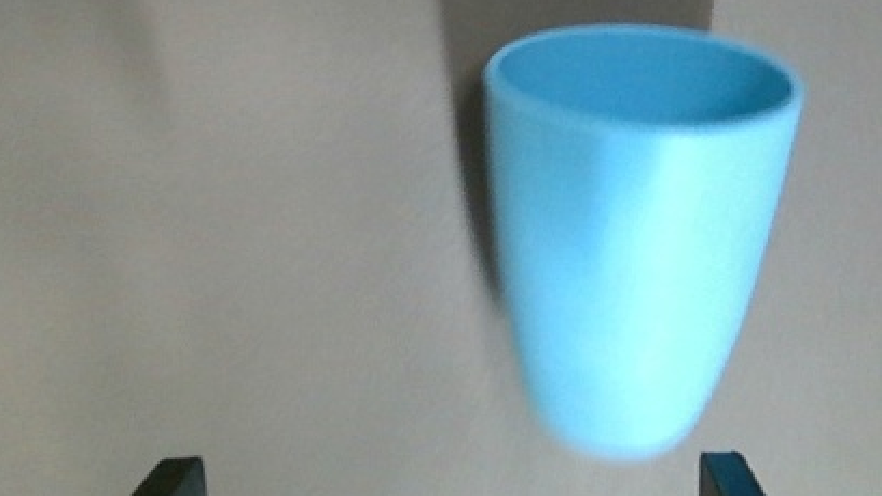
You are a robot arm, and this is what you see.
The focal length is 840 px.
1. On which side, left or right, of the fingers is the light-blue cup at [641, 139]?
Right
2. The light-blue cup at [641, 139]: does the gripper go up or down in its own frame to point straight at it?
Up
